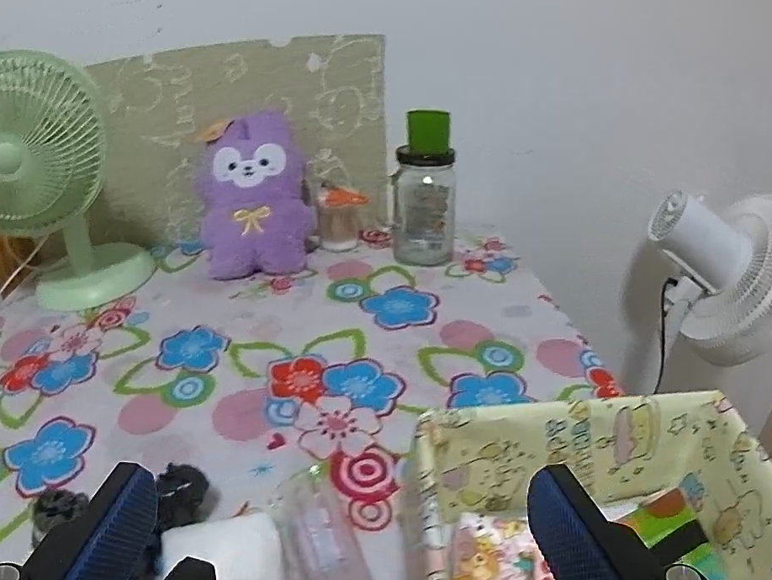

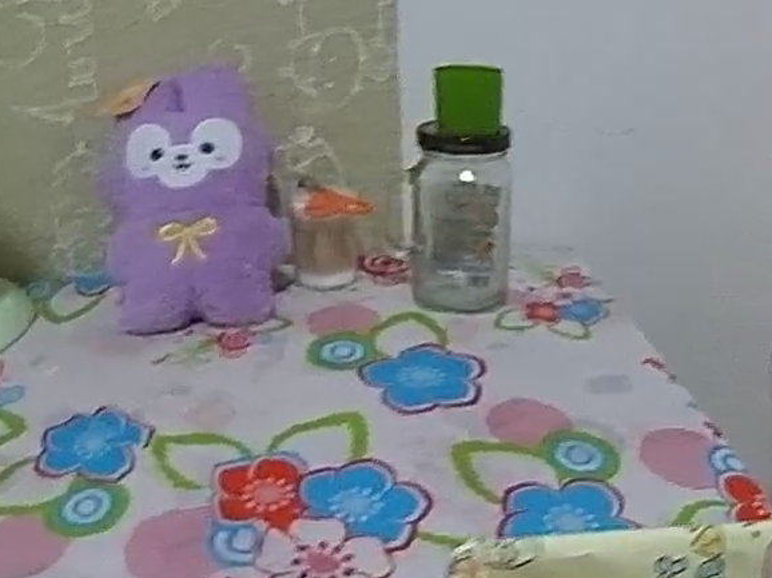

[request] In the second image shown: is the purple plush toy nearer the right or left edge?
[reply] Left
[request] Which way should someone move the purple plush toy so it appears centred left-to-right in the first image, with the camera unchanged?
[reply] Right
